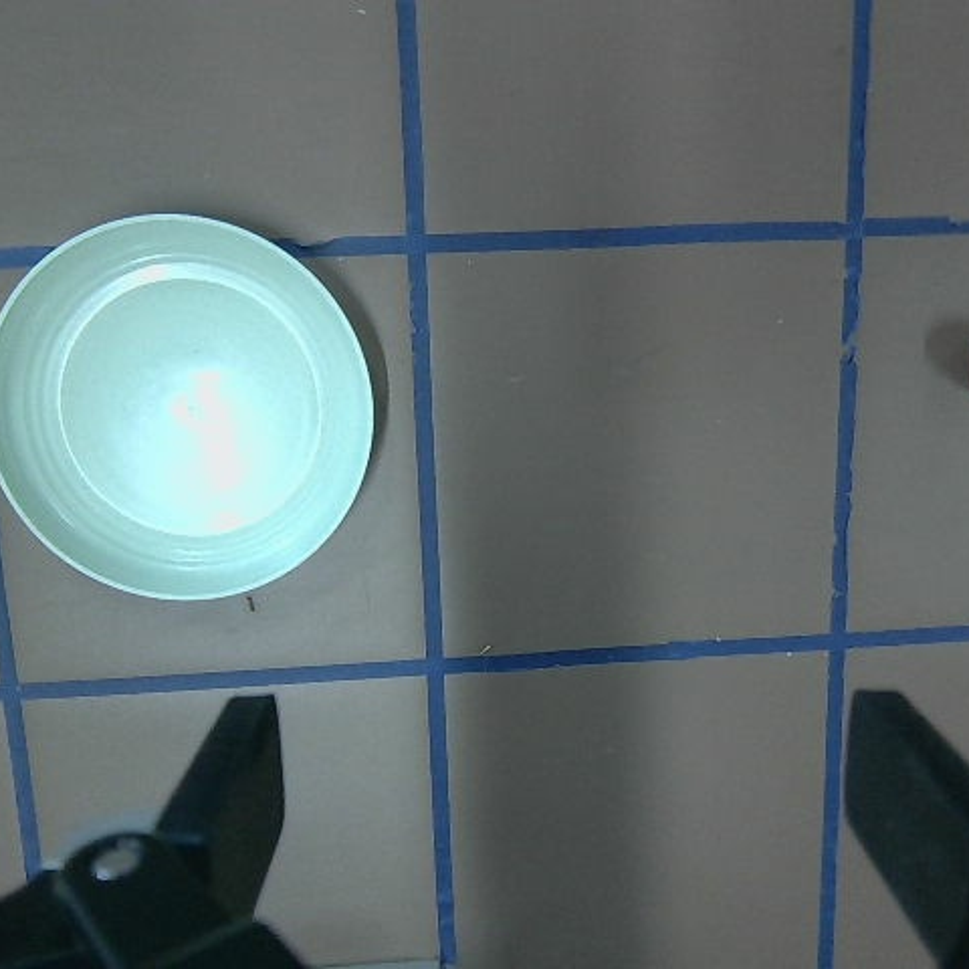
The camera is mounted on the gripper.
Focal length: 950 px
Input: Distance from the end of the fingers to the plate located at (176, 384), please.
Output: Around 39.2 cm to the plate located at (176, 384).
